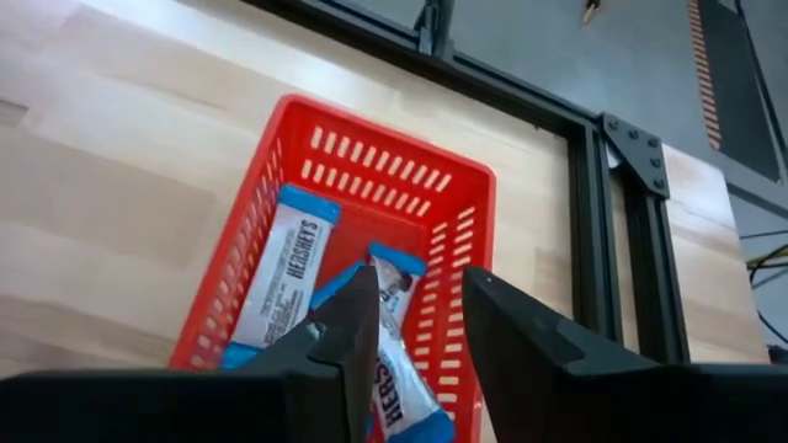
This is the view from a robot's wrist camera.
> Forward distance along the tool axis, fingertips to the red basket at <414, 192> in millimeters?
120
